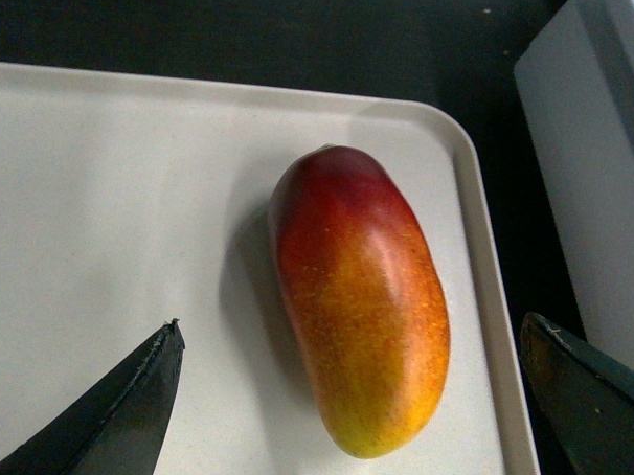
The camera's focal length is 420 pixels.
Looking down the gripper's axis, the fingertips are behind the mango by 0.029 m.
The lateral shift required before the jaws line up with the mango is 0.007 m to the right.
